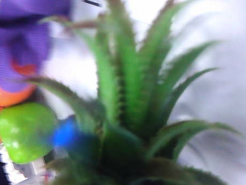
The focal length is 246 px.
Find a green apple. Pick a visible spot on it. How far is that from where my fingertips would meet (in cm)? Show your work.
Where the fingertips would meet: pixel (116, 178), depth ≈ 9.6 cm
Green apple: pixel (23, 132), depth ≈ 30.4 cm
Ahead = object depth − fingertip depth = 30.4 − 9.6 = 20.8 cm
Right of the fingertips ≈ -13.4 cm
Down from the fingertips ≈ 2.5 cm
Straight-line distance = √(ahead² + right² + down²) = √(20.8² + (-13.4)² + 2.5²) = 24.9 cm
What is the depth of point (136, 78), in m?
0.085
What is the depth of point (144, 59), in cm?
9.0
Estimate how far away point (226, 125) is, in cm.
12.0
